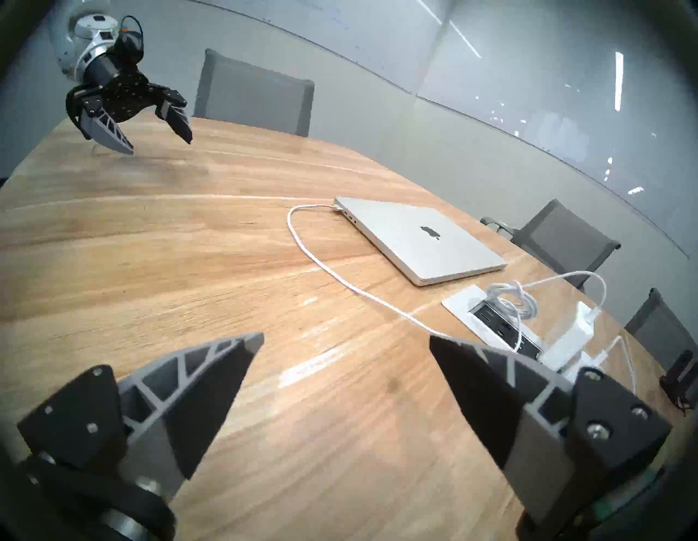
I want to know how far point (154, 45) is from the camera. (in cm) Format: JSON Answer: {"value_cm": 121.9}
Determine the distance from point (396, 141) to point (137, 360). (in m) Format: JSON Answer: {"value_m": 3.167}
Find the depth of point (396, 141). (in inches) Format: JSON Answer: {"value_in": 113.3}
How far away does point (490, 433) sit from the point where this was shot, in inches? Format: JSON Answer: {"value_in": 2.8}
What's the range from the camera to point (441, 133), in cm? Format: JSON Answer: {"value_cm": 252.5}
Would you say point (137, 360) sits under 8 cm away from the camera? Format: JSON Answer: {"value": false}
